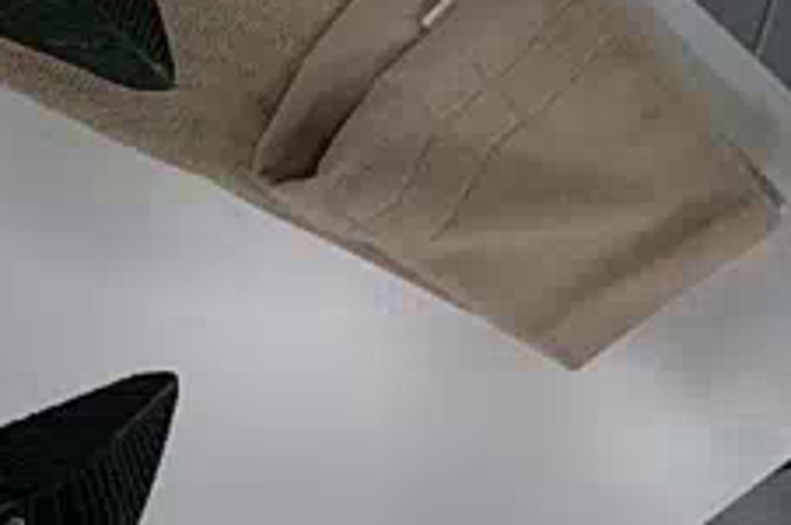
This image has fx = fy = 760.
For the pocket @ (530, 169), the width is 17.0cm.
